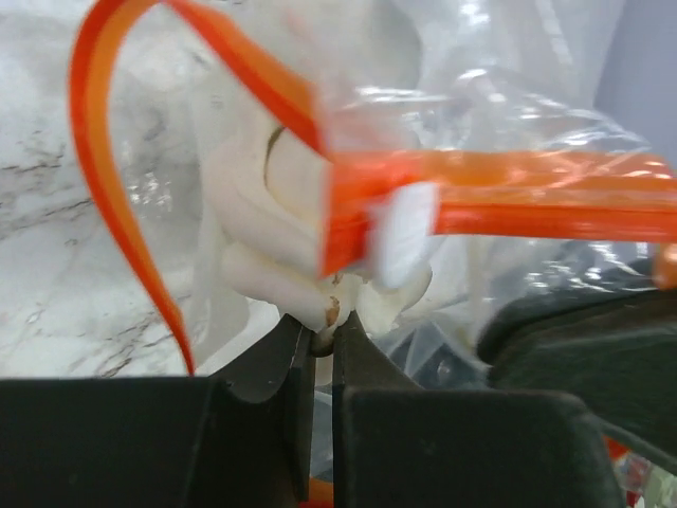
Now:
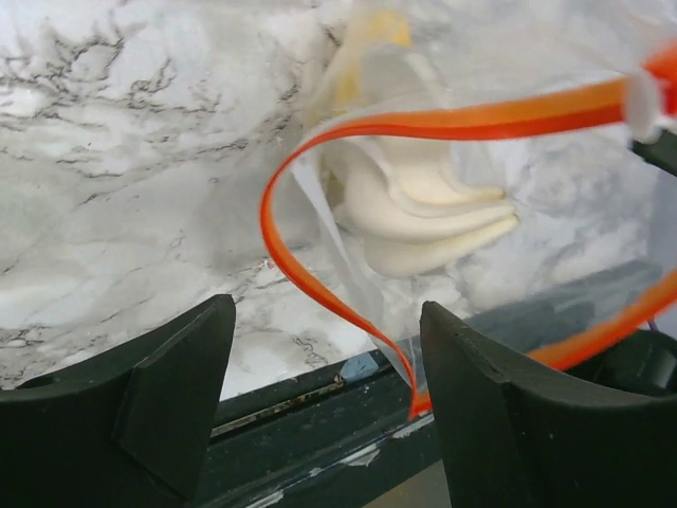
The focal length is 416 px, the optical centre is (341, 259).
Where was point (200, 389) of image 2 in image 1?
on the gripper
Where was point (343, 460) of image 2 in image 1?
hidden
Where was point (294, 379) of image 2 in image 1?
hidden
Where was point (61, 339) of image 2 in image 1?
out of view
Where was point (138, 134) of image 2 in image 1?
out of view
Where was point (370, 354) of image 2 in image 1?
hidden
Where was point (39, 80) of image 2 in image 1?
out of view
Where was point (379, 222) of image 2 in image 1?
moved
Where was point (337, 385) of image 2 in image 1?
hidden
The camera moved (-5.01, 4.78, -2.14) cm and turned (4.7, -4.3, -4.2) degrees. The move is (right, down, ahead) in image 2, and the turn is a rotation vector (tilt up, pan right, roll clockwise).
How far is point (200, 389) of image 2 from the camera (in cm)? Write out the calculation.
Match in image 1: it moves with the camera, so can't triangulate
Depth by eye ≈ 11.7 cm
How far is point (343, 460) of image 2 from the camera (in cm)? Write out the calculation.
Match in image 1: hidden, so can't triangulate
Depth by eye ≈ 35.9 cm
